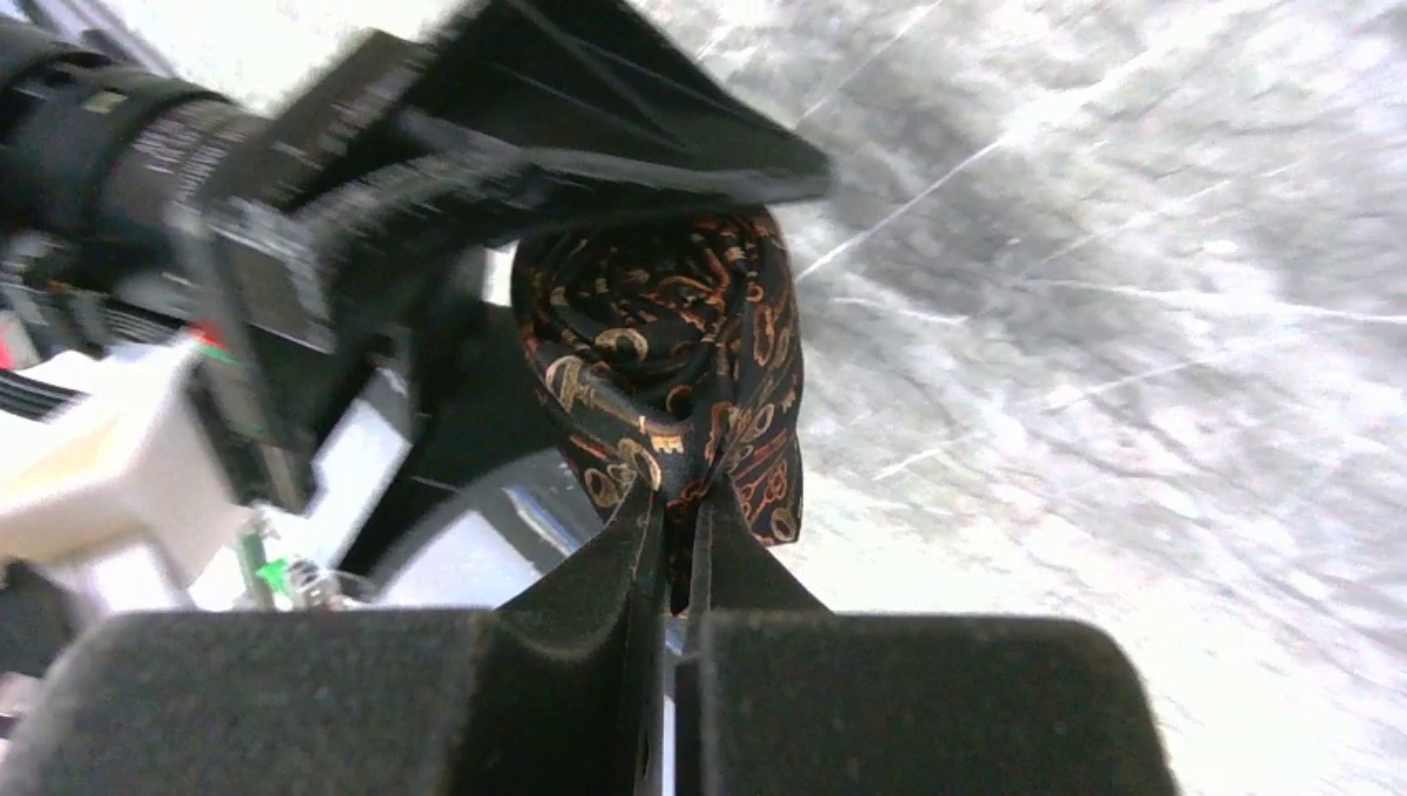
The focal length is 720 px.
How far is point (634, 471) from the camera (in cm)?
12.1
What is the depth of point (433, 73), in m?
0.118
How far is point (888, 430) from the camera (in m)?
0.256
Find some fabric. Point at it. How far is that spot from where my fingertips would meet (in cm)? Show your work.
Where the fingertips would meet: pixel (688, 485), depth ≈ 14.9 cm
Fabric: pixel (652, 302), depth ≈ 13.3 cm
Ahead = object depth − fingertip depth = 13.3 − 14.9 = -1.6 cm
Right of the fingertips ≈ -0.6 cm
Down from the fingertips ≈ -3.6 cm
Straight-line distance = √(ahead² + right² + down²) = √((-1.6)² + (-0.6)² + (-3.6)²) = 4.0 cm
